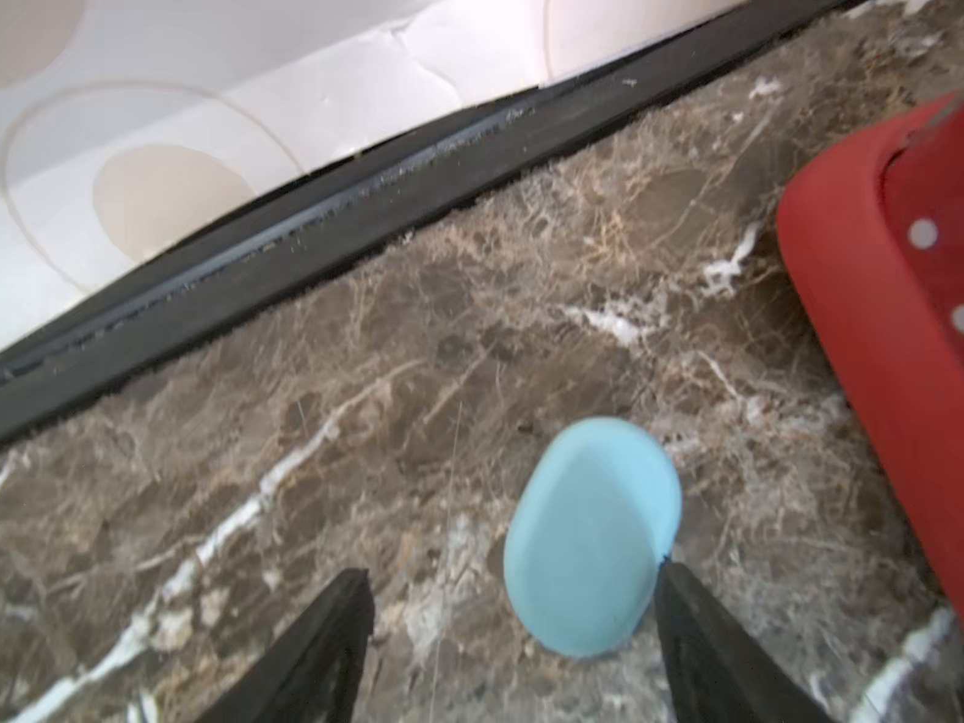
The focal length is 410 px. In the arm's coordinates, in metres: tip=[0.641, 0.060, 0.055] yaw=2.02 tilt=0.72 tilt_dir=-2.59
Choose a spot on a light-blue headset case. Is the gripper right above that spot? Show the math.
Light-blue headset case: pixel (594, 535)
Spot straight below the gripper: (518, 577)
Offset right in the image ~ 0.019 m
Offset up in the image ~ 0.010 m
Image right, in the arm's axes = (cos(yaw), sin(yaw)) = (cos(2.02), sin(2.02)) = (-0.434, 0.901)
Image up, in the arm's axes = (-sin(yaw), cos(yaw)) = (-0.901, -0.434)
Move = offset right * image right + offset up * image up = 0.019 * (-0.434, 0.901) + 0.010 * (-0.901, -0.434) = (-0.017, 0.013) m
Goal = tip + move = (0.641, 0.060) + (-0.017, 0.013) = (0.624, 0.073) m
Distance to move = sqrt((-0.017)**2 + 0.013**2) = 0.021 m
Lined up (within 0.02 m)? 0.021 >= 0.02, so no
